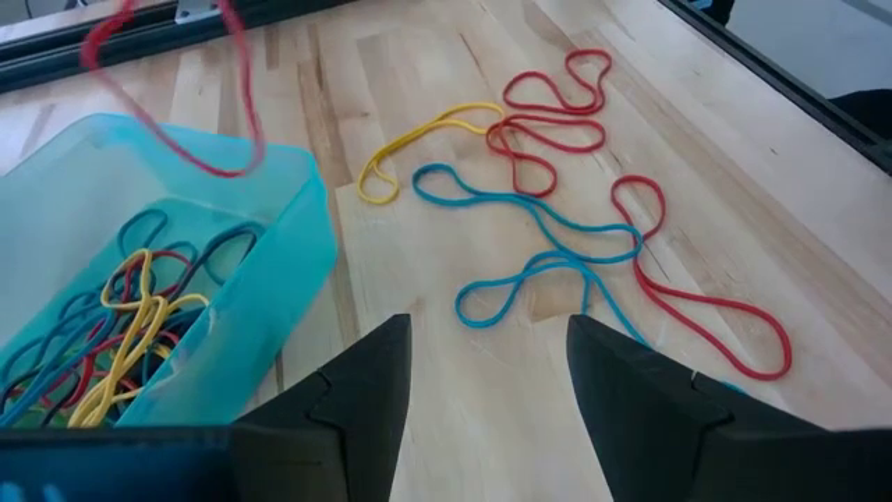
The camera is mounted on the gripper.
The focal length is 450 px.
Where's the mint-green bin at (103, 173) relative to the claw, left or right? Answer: left
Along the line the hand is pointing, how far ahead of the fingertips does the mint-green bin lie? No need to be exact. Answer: 20 cm
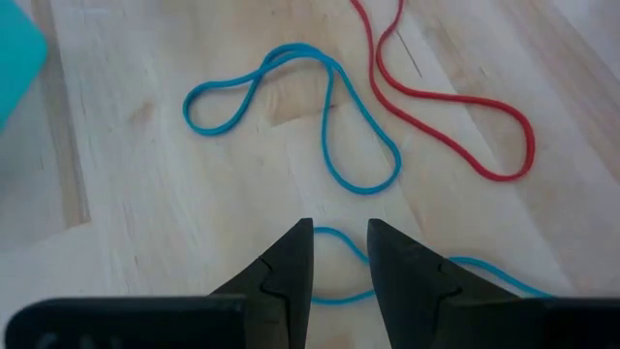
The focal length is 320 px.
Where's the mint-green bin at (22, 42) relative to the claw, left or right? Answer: left
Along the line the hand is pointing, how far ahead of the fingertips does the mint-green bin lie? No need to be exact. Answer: 6 cm
